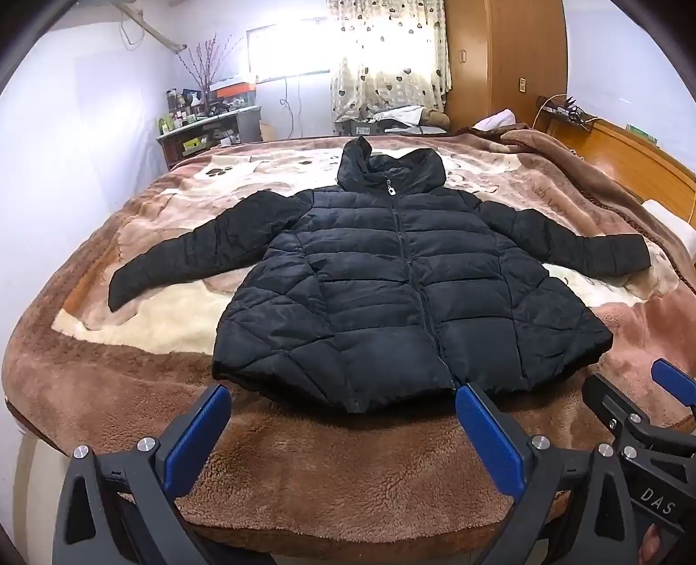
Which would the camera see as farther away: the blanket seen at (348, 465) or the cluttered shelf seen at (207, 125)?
The cluttered shelf.
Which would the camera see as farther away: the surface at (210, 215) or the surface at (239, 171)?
The surface at (239, 171).
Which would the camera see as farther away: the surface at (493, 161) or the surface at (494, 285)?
The surface at (493, 161).
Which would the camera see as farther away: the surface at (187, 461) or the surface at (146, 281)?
The surface at (146, 281).
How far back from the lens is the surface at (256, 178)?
Approx. 82.8 centimetres.
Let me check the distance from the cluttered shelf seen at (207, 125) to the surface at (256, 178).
Approx. 134.2 centimetres.
